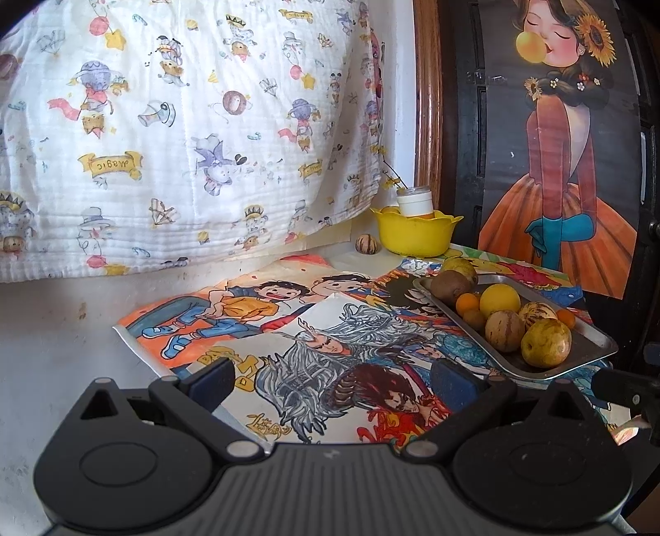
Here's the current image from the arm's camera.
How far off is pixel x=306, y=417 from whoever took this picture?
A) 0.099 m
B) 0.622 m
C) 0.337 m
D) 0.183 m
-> D
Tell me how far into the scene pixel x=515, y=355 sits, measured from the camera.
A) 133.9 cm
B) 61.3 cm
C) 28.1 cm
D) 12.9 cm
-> C
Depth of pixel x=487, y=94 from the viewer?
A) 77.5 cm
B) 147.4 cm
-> A
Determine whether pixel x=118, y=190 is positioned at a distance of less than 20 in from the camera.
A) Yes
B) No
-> A
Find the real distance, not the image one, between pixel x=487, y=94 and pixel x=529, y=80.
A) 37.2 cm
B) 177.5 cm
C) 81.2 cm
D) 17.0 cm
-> D
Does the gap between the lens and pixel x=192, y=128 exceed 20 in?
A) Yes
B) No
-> B
